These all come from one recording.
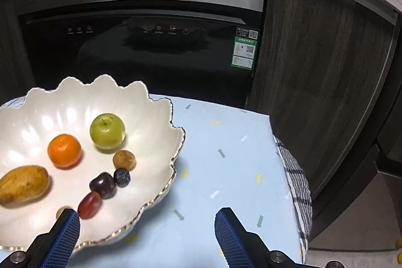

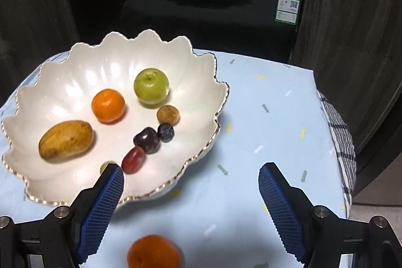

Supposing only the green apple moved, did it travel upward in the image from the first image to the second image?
yes
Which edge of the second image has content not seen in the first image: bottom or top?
bottom
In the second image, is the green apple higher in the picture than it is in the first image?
yes
